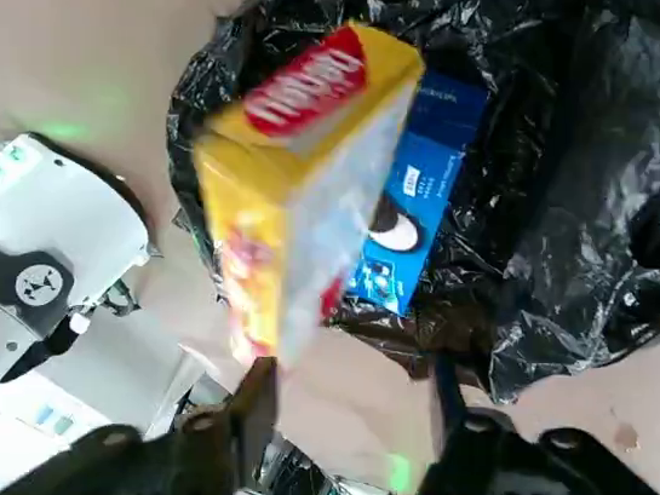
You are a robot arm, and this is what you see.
(1) how far the yellow packet seen at (294, 172) from gripper fingers
(Unit: inches)
Solution: ~2.8 inches
